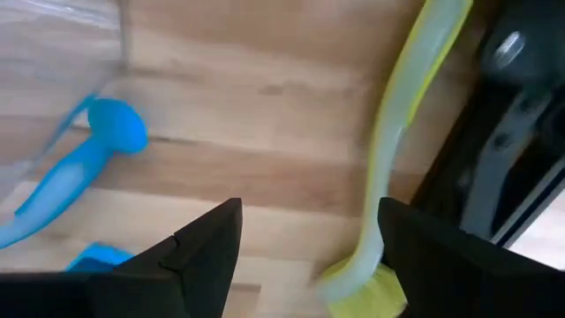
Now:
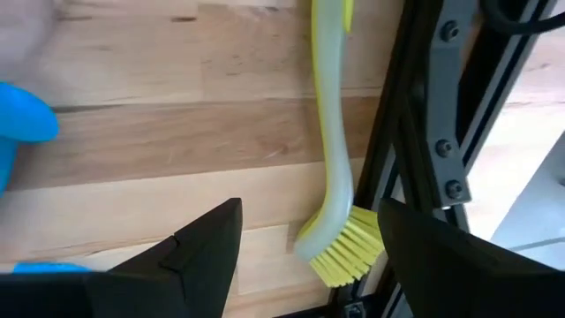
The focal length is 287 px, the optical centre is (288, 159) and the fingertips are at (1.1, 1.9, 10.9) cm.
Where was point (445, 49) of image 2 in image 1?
[495, 157]
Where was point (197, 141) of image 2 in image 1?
[254, 181]
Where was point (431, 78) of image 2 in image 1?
[477, 175]
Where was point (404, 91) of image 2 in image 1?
[450, 179]
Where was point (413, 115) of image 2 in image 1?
[453, 203]
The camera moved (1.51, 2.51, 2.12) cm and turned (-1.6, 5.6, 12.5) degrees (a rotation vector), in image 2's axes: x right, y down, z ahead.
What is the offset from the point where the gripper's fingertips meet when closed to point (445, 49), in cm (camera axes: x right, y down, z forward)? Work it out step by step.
In image 1: (495, 157)
Lens distortion: small
With the camera's turn undone = (495, 157) rotated by (1.6, -5.6, -12.5) degrees = (450, 110)
Shift in y = 110 - 49 = 61 px
Pixels from centre = 110 - 159 = -49 px
Depth = (focal length * move down - pixels from centre * move ahead) / shift = (287 * 2.51 - (-49) * 2.12) / 61 = (720.37 - (-103.88)) / 61 = 824.25 / 61 = 13.5 cm
Right of the camera ~ 7.5 cm
Down from the camera ~ -5.3 cm
Offset = (right, down, depth) - fingertips = (7.5, -5.3, 13.5) - (1.1, 1.9, 10.9) = (6.4, -7.2, 2.6) cm
Would closing now pinch that exact spot? no
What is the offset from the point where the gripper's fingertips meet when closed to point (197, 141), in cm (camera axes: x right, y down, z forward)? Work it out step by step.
In image 1: (254, 181)
Lens distortion: small
With the camera's turn undone = (254, 181) rotated by (1.6, -5.6, -12.5) degrees = (230, 183)
Shift in y = 183 - 141 = 42 px
Pixels from centre = 183 - 159 = 24 px
Depth = (focal length * move down - pixels from centre * move ahead) / shift = (287 * 2.51 - 24 * 2.12) / 42 = (720.37 - 50.88) / 42 = 669.49 / 42 = 15.9 cm
Right of the camera = (x - centre x) * depth / focal length = (197 - 288) * 15.9 / 287 = -5.0 cm
Down from the camera = (y - centre y) * depth / focal length = (141 - 159) * 15.9 / 287 = -1.0 cm
Offset = (right, down, depth) - fingertips = (-5.0, -1.0, 15.9) - (1.1, 1.9, 10.9) = (-6.1, -2.9, 5.0) cm
Would closing now pinch that exact spot? no
